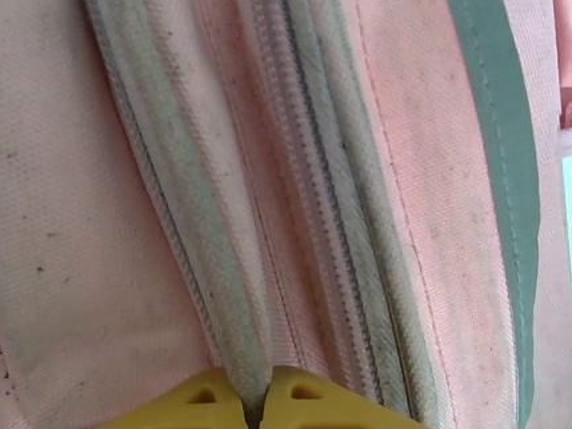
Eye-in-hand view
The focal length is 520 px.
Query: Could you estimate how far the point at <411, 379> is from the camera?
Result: around 10.5 centimetres
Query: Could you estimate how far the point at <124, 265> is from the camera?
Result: around 9.3 centimetres
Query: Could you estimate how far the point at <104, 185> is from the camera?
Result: around 8.9 centimetres
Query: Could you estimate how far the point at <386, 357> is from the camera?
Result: around 10.2 centimetres
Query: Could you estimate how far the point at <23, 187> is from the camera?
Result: around 7.9 centimetres
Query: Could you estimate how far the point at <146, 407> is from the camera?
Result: around 7.6 centimetres
